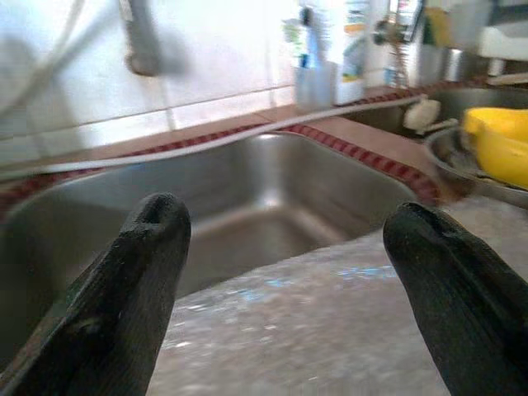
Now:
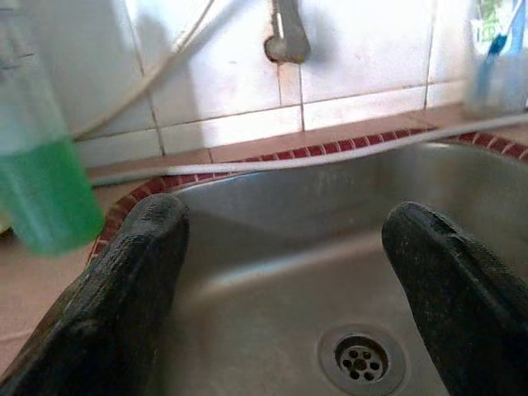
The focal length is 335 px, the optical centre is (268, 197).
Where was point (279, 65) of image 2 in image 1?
[142, 77]
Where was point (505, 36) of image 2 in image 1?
[307, 54]
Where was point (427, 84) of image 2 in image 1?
[271, 88]
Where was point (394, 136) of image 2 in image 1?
[240, 130]
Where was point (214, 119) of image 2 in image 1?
[90, 124]
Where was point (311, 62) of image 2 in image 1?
[168, 74]
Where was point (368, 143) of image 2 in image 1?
[219, 137]
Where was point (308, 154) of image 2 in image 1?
[170, 148]
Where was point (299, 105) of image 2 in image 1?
[167, 109]
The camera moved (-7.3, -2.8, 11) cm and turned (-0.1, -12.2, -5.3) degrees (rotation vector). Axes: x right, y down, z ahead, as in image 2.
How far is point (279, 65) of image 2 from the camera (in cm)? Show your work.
In image 1: (142, 77)
Lens distortion: small
Corrected for the turn = (142, 77) rotated by (0.1, 12.2, 5.3) degrees = (229, 75)
Shift in x = 229 − 279 = -50 px
Pixels from centre = 229 − 268 = -39 px
Depth = (focal length × move right − pixels from centre × move ahead) ÷ shift = (335 × (-7.3) − (-39) × 11) ÷ (-50) = (-2445.5 − (-429)) ÷ (-50) = -2016.5 ÷ (-50) = 40.3 cm
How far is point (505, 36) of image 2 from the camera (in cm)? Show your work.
In image 1: (307, 54)
Lens distortion: small
Corrected for the turn = (307, 54) rotated by (0.1, 12.2, 5.3) degrees = (396, 53)
Shift in x = 396 − 505 = -109 px
Pixels from centre = 396 − 268 = 128 px
Depth = (focal length × move right − pixels from centre × move ahead) ÷ shift = (335 × (-7.3) − 128 × 11) ÷ (-109) = (-2445.5 − 1408) ÷ (-109) = -3853.5 ÷ (-109) = 35.4 cm
